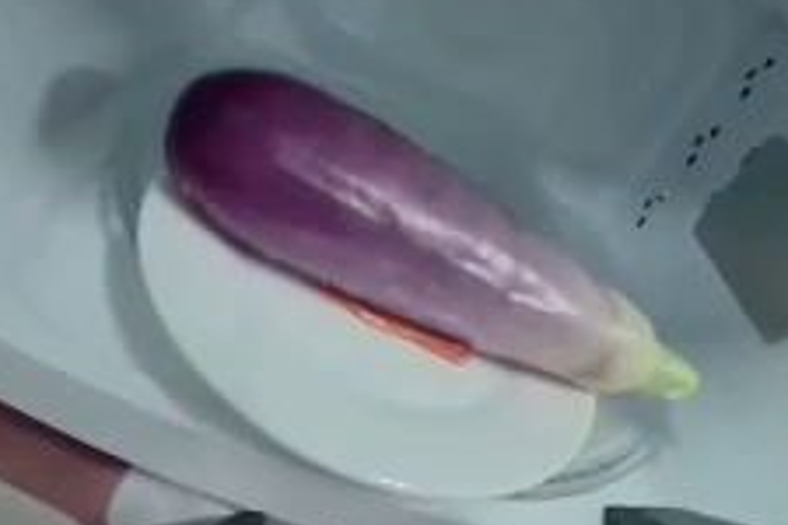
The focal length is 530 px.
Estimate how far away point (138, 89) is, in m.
0.195
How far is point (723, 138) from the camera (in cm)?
28.0
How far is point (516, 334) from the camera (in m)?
0.146
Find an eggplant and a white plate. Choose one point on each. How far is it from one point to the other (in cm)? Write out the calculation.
Eggplant: pixel (316, 187), depth ≈ 12.6 cm
White plate: pixel (365, 404), depth ≈ 13.7 cm
Offset across the image ≈ 5.7 cm
Depth offset = 13.7 - 12.6 = 1.1 cm
Distance = √(offset across the image² + depth offset²) = √(5.7² + 1.1²) = 5.8 cm
